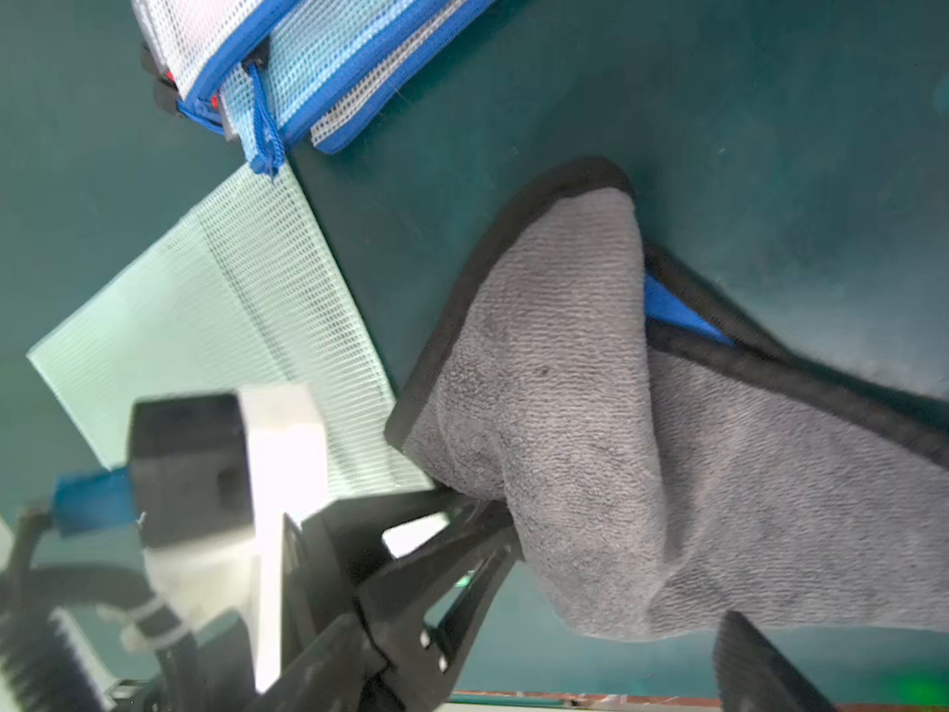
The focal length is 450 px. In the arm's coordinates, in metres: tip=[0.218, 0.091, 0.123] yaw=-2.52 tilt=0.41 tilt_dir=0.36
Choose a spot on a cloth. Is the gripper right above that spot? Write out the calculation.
Cloth: pixel (705, 484)
Where the gripper would land: (619, 467)
Offset right in the picture ~ 0.031 m
Offset up in the picture ~ -0.015 m
Picture right, in the arm's axes = (cos(yaw), sin(yaw)) = (cos(-2.52), sin(-2.52)) = (-0.813, -0.582)
Picture up, in the arm's axes = (-sin(yaw), cos(yaw)) = (0.582, -0.813)
Move = offset right * picture right + offset up * picture up = 0.031 * (-0.813, -0.582) + (-0.015) * (0.582, -0.813) = (-0.034, -0.006) m
New position = tip + move = (0.218, 0.091) + (-0.034, -0.006) = (0.184, 0.085) m
Length of the move = sqrt((-0.034)**2 + (-0.006)**2) = 0.035 m
Lined up (within 0.02 m)? 0.035 >= 0.02, so no
